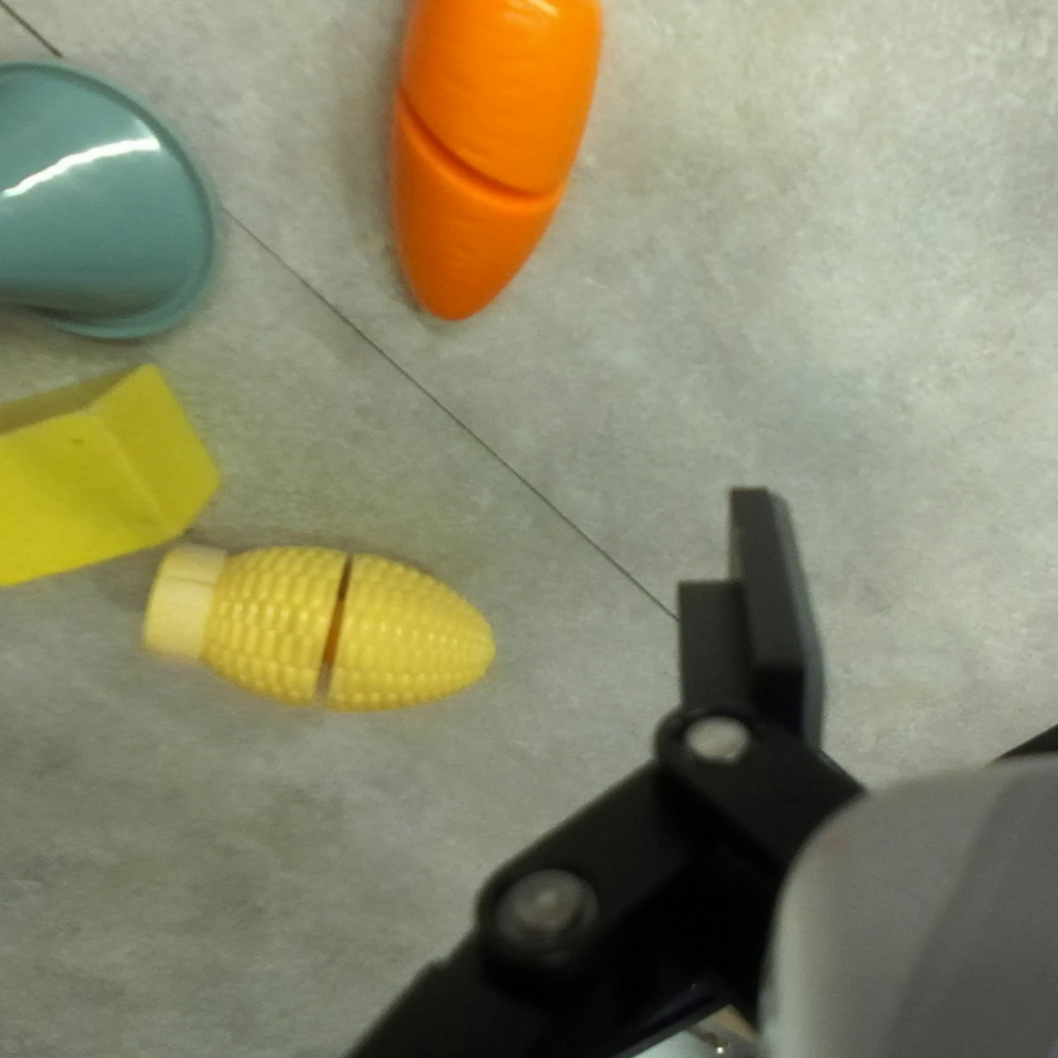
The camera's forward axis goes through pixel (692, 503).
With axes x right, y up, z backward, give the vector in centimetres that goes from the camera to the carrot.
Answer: (-3.3, 6.8, -18.9)
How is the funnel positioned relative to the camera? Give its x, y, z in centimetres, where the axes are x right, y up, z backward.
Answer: (-11.0, 5.5, -19.7)
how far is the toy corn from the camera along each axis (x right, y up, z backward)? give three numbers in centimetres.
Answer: (-7.3, -2.8, -25.1)
